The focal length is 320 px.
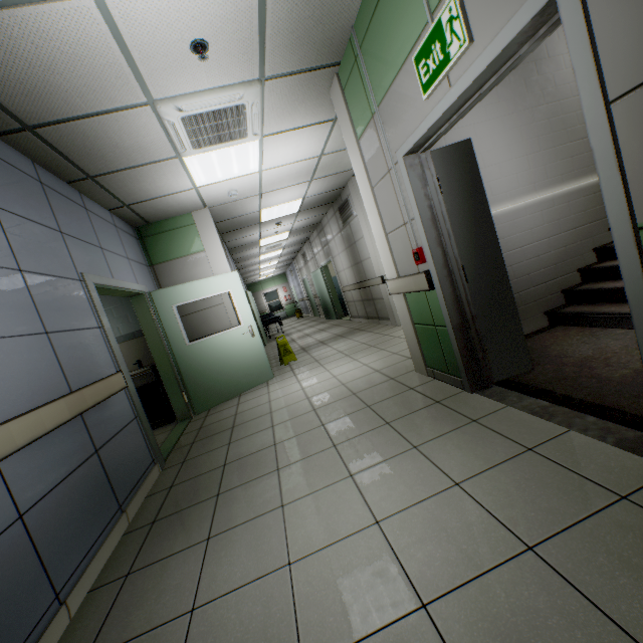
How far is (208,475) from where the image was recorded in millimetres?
2934

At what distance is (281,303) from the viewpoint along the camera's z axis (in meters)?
24.1

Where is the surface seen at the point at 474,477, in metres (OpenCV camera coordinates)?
(0.87, 0.89, 1.82)

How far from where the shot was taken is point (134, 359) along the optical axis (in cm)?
555

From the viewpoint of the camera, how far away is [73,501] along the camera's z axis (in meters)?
2.10

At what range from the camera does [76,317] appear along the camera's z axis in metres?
2.87

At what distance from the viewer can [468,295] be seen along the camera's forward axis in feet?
9.14

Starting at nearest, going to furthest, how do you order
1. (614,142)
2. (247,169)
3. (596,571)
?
(596,571)
(614,142)
(247,169)

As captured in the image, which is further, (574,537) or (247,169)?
(247,169)

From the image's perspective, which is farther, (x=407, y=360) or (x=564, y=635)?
(x=407, y=360)

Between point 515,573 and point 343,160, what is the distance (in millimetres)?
5790

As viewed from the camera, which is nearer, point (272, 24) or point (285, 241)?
point (272, 24)

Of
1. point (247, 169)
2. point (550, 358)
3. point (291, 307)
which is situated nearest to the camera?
point (550, 358)

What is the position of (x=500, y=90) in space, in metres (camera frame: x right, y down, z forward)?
(2.05, -2.64, 3.68)

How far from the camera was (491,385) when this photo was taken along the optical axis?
2.86 m

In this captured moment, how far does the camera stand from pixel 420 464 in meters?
2.10

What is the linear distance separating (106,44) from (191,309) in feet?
13.3

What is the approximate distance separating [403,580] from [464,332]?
6.42 ft

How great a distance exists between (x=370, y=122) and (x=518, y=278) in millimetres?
2464

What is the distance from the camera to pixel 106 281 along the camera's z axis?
12.1 ft

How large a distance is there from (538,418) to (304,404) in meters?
2.49

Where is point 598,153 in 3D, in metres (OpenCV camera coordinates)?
(1.13, -0.69, 1.31)

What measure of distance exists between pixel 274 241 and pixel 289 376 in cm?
637
